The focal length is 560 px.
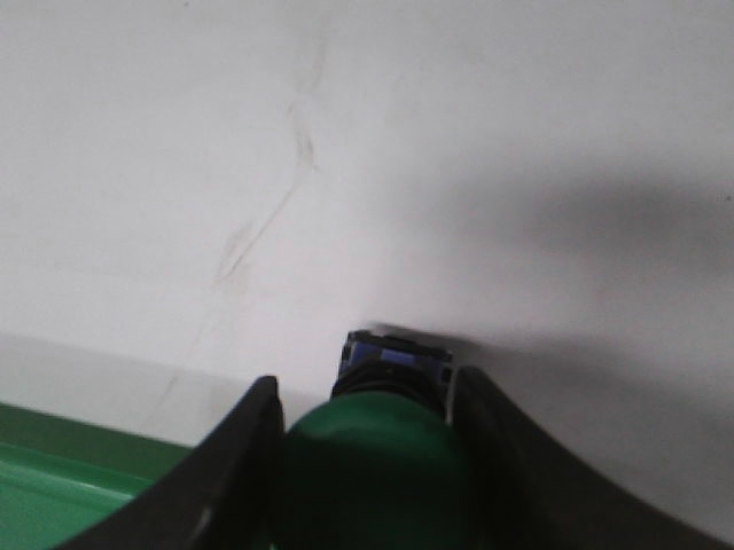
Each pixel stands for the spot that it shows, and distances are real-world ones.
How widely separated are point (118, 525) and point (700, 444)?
0.528 feet

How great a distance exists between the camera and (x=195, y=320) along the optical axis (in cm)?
18.6

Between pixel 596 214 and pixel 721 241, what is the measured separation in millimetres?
35

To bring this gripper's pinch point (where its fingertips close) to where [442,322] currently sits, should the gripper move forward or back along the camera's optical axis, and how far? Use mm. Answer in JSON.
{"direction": "forward", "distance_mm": 58}

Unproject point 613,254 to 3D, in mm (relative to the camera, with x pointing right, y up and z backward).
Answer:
(73, 2, -166)

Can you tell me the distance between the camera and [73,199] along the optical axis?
0.631ft

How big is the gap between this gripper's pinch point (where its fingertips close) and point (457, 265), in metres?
0.07

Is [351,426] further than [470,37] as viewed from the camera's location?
No

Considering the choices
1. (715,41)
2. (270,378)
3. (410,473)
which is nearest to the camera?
(410,473)

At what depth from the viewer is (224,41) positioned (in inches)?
7.20

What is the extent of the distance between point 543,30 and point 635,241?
68mm

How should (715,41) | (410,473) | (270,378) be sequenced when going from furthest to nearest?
(715,41) → (270,378) → (410,473)

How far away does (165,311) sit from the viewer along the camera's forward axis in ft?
0.61

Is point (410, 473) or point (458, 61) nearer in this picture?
point (410, 473)

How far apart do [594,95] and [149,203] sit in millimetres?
143

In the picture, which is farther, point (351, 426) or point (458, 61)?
point (458, 61)

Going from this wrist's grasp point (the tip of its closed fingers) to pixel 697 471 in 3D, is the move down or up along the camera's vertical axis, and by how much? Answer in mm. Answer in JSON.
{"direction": "down", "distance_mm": 29}

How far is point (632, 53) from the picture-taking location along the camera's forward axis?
0.539 feet

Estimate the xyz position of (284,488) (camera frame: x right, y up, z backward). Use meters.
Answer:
(-0.013, -0.037, -0.092)

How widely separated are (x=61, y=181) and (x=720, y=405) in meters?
0.22

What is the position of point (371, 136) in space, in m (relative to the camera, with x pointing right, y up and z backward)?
(0.002, 0.039, -0.176)

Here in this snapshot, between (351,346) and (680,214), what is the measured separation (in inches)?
4.08

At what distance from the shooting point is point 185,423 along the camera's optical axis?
0.18 metres

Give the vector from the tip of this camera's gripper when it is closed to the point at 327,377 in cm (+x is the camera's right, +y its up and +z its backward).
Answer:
(-1.4, -0.5, -6.3)

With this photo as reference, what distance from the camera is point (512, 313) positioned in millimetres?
171

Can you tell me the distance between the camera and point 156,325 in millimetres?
188

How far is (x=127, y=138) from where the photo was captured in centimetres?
18.9
